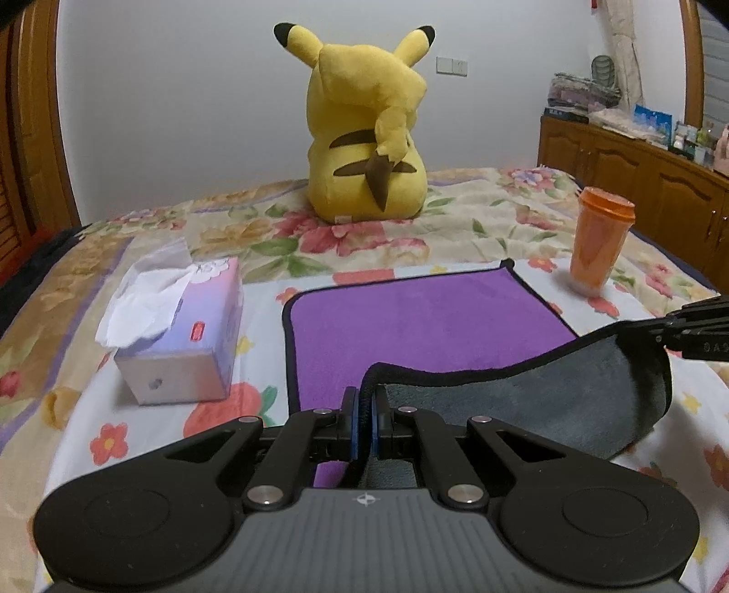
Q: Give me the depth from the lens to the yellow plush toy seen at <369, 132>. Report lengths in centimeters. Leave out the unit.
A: 53.8
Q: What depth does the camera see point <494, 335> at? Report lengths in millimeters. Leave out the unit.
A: 318
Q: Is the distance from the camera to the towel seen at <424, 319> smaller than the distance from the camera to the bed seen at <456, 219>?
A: Yes
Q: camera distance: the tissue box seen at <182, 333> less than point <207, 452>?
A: No
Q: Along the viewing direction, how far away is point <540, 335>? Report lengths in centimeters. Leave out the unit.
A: 31.5
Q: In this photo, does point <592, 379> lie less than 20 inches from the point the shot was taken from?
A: Yes
